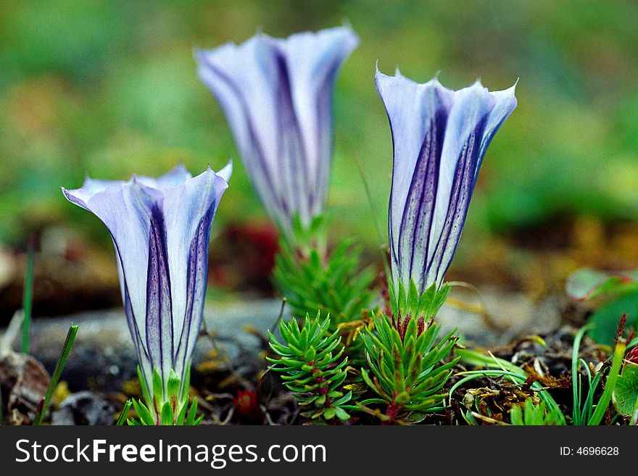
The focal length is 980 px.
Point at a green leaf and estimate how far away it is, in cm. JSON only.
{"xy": [56, 374], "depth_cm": 19.5}
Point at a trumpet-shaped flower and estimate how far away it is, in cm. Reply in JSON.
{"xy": [160, 258], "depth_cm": 19.0}
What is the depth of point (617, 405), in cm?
19.3
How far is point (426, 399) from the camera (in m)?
0.191
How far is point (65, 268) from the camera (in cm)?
30.1
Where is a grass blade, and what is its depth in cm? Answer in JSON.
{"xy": [28, 296], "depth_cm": 22.2}
